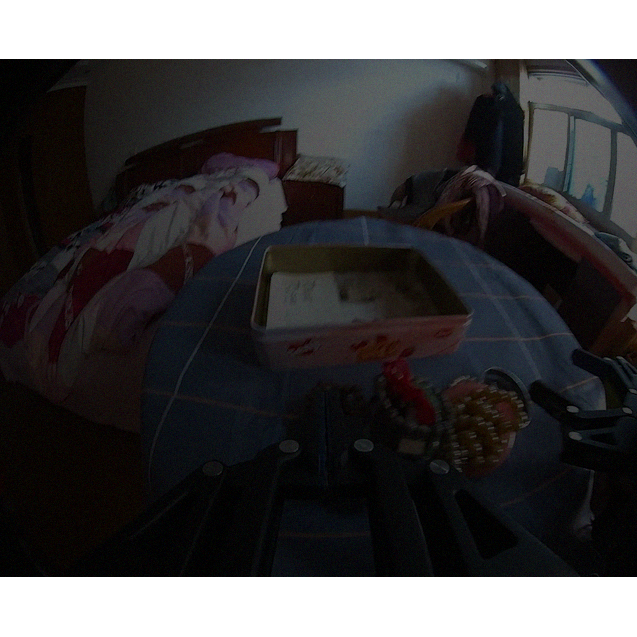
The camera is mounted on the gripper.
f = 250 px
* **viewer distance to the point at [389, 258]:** 12.2 inches
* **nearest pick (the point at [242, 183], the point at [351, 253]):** the point at [351, 253]
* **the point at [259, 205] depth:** 49.8 inches
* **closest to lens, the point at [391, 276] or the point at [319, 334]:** the point at [319, 334]
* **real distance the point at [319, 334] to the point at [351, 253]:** 6.3 inches
